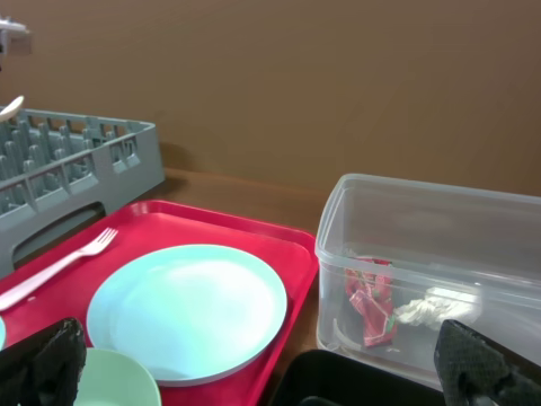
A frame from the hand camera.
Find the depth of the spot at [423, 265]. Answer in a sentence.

Looking through the camera, the spot at [423, 265] is about 43.8 cm away.

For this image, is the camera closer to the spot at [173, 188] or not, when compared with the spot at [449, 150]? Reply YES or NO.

NO

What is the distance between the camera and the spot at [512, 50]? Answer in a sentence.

The distance from the camera to the spot at [512, 50] is 47.0 cm.

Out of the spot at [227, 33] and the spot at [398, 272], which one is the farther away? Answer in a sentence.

Measured from the camera, the farther of the spot at [227, 33] and the spot at [398, 272] is the spot at [227, 33].

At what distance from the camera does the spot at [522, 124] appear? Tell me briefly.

The spot at [522, 124] sits 50.0 cm from the camera.

